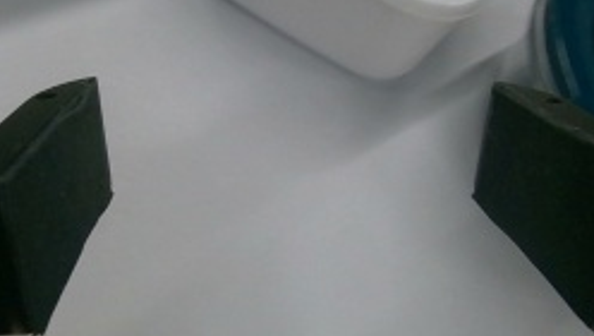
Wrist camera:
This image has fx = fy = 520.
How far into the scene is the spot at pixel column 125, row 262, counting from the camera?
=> The camera is 17.9 cm from the spot at pixel column 125, row 262.
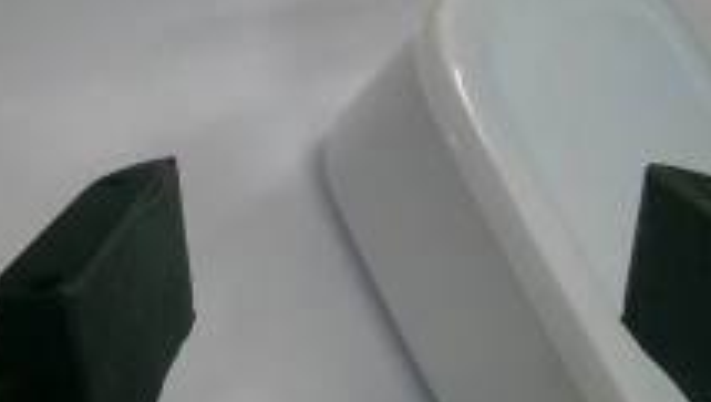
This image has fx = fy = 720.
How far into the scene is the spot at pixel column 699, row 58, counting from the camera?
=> The camera is 21.7 cm from the spot at pixel column 699, row 58.
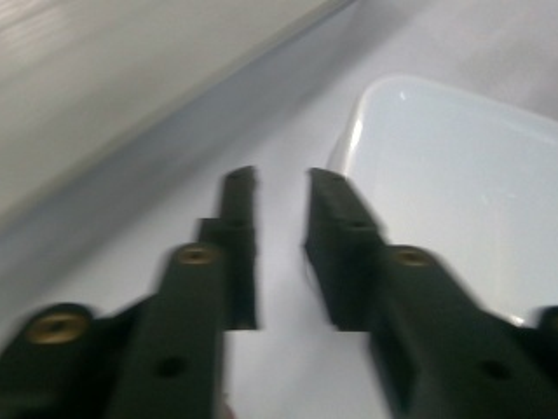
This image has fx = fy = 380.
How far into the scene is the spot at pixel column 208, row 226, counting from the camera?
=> The camera is 8.8 cm from the spot at pixel column 208, row 226.
